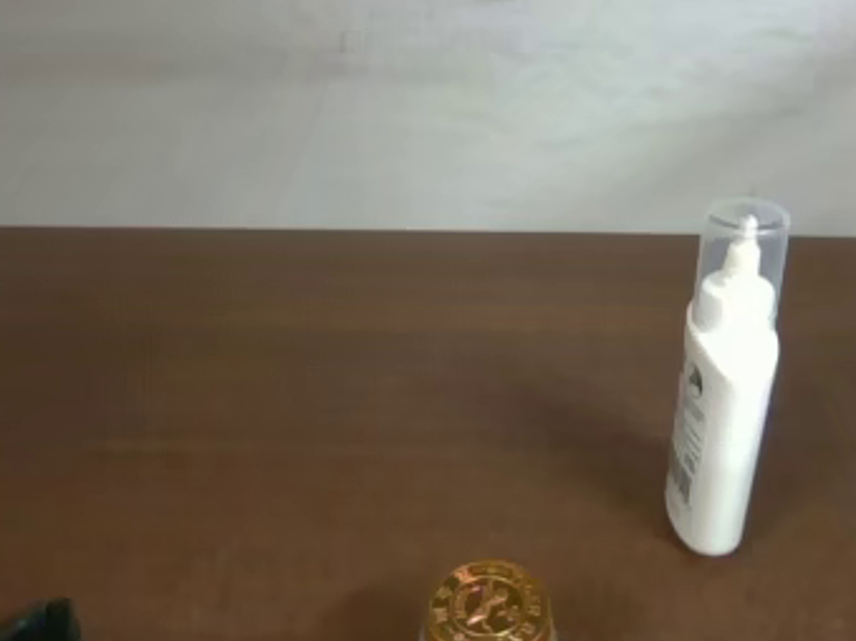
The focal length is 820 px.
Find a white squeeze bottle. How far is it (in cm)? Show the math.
Position in the image: (728, 374)
Endpoints: (681, 380), (769, 391)
Size in the image = √((769 - 681)² + (391 - 380)²) = 89 px
True size ≈ 3.2 cm
Depth = focal length · true size / size in the image = 820 · 3.2 / 89 = 29.5 cm
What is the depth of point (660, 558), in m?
0.341
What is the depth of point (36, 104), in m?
0.615
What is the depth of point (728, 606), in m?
0.320
